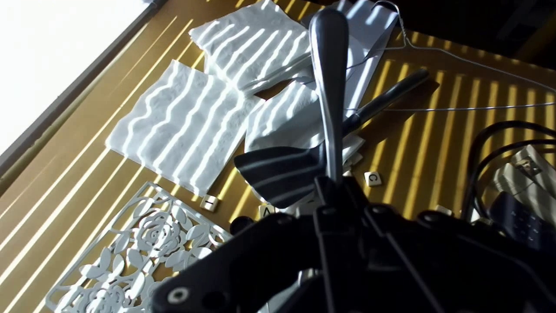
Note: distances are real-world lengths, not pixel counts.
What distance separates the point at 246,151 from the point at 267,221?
1.009ft

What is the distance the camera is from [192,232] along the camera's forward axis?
0.360 metres

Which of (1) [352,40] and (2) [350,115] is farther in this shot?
(1) [352,40]

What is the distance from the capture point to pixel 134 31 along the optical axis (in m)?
0.543

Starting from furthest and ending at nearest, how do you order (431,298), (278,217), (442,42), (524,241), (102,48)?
(442,42) > (102,48) > (524,241) > (278,217) > (431,298)

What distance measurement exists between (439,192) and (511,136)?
6.13 inches

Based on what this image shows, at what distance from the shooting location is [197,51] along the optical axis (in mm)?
528

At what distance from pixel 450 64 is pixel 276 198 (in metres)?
0.391

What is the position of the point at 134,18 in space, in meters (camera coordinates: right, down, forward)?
(-0.249, -0.239, 0.547)

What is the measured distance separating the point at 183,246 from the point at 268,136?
17.3 cm

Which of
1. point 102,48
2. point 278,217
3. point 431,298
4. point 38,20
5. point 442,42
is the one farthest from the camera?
point 442,42

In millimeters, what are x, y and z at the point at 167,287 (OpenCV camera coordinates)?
(-31, 35, 87)

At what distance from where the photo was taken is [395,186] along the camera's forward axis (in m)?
0.427

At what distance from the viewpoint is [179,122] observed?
45.3 cm

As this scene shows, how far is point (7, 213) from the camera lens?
392mm

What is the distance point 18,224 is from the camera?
38.6 centimetres

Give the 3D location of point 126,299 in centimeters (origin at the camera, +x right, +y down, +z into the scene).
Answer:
(-15.8, 14.5, 32.8)

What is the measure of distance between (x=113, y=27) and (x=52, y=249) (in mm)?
365

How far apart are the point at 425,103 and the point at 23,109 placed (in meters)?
0.578

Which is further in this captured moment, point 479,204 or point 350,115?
point 350,115

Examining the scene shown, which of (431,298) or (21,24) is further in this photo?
(21,24)

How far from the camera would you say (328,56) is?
0.146 m

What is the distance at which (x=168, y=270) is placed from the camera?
0.348 meters
